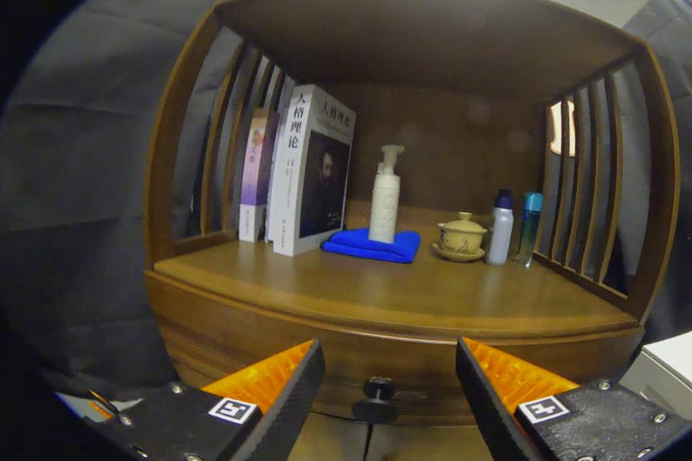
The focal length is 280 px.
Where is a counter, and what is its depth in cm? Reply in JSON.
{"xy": [398, 295], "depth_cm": 27.2}
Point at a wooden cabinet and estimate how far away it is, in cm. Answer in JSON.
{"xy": [192, 334], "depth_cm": 21.6}
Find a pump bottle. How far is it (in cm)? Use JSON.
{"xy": [385, 197], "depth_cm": 44.1}
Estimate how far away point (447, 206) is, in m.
0.54
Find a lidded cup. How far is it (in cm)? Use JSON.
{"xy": [462, 235], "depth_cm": 41.4}
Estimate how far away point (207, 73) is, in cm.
73.4
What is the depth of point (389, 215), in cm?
44.7
